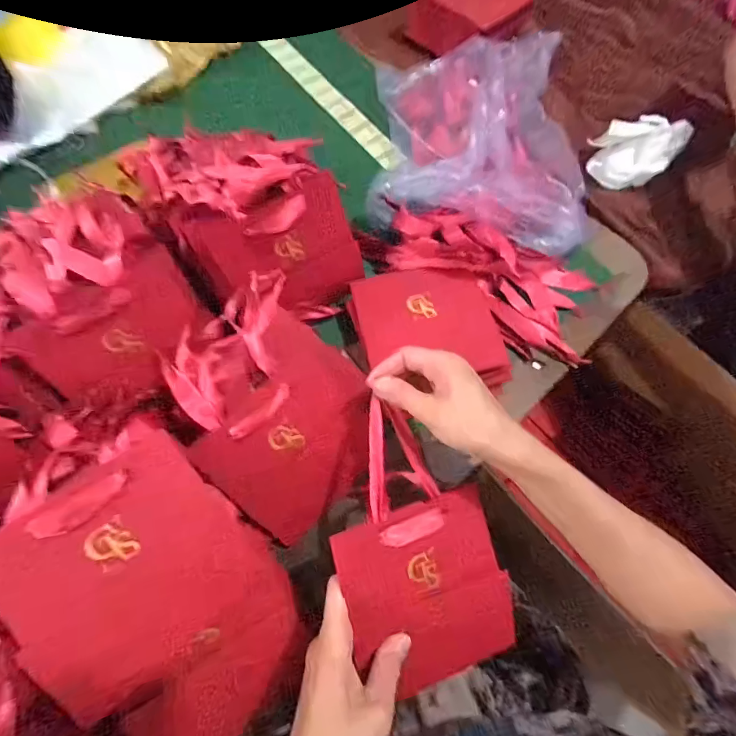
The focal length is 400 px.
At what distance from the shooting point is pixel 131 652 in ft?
0.942

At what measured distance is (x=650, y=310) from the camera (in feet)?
1.998

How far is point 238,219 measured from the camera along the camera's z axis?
370 mm

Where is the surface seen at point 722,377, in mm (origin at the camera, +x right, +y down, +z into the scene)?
(497, 13, 561)

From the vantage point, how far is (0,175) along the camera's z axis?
1.666 feet

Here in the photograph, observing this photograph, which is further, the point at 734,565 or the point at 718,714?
the point at 734,565

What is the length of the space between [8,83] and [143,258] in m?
0.404

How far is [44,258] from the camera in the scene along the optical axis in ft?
1.227

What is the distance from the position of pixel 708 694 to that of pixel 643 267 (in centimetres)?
41.8

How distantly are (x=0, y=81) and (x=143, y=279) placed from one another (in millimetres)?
421

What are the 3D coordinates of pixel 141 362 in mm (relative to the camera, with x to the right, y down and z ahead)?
(-219, -5, 388)

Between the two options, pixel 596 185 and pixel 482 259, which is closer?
pixel 482 259

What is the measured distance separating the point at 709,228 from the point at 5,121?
95.4 cm

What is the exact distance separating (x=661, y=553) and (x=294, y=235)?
0.422 metres

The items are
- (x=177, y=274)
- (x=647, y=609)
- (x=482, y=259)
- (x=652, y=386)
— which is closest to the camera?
(x=647, y=609)

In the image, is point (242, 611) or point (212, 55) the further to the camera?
point (212, 55)

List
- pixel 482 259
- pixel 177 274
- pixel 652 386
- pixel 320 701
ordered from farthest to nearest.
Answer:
1. pixel 652 386
2. pixel 482 259
3. pixel 177 274
4. pixel 320 701

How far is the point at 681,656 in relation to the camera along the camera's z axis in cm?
30.4

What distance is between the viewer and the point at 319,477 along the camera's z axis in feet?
1.260

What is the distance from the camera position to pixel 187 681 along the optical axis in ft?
1.020

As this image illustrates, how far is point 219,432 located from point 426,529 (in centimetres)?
19.4

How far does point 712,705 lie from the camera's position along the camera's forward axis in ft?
0.900

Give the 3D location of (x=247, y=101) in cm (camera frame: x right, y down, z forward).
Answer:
(-18.2, -40.3, 60.3)
